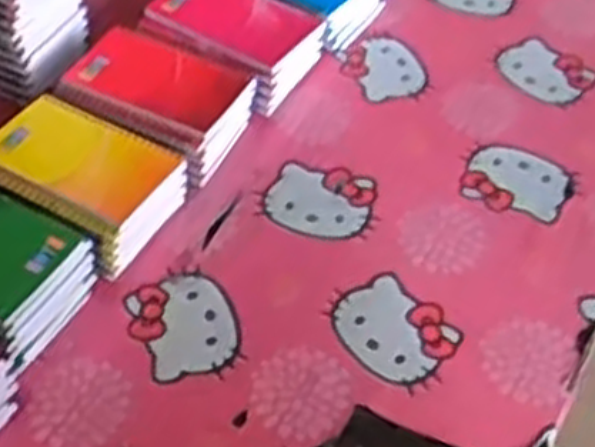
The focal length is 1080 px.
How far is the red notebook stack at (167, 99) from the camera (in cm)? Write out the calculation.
Opposite edges: (93, 43), (235, 145)
Real size ≈ 13.8 cm
Size in the image = √((235 − 93)² + (145 − 43)²) = 175 px
Distance = focal length × real size / size in the image = 1080 × 13.8 / 175 = 85.2 cm
